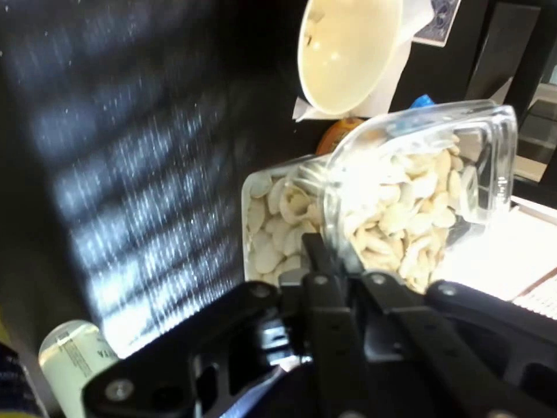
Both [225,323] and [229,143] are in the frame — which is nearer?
[225,323]

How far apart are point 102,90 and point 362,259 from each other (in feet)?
0.648

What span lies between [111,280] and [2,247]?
0.299 ft

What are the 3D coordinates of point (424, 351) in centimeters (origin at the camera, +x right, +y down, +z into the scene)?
(3.0, 3.0, 9.1)

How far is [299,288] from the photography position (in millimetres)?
132

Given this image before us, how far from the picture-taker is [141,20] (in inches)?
10.57

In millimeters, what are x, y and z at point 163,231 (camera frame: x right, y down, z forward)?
(-98, 19, 356)

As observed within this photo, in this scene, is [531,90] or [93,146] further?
[531,90]

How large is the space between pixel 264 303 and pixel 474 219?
15.0cm

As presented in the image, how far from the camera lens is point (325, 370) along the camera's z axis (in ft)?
0.271

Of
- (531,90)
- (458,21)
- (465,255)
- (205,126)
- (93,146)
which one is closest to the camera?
(465,255)

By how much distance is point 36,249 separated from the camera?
0.284 m

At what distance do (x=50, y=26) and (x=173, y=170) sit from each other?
13.4 centimetres

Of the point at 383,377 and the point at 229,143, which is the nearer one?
the point at 383,377

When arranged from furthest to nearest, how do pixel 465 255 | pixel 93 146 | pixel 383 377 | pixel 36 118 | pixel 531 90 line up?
pixel 531 90
pixel 93 146
pixel 36 118
pixel 465 255
pixel 383 377

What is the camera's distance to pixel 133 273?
1.154ft

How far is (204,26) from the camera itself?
0.995 feet

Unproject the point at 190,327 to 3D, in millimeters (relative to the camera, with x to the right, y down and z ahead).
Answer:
(-22, 29, 104)

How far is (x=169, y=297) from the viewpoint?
0.394m

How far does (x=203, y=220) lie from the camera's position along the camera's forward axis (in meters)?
0.384

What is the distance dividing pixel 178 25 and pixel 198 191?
0.440ft

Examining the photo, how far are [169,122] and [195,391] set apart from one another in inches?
10.18

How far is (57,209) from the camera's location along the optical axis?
282 mm
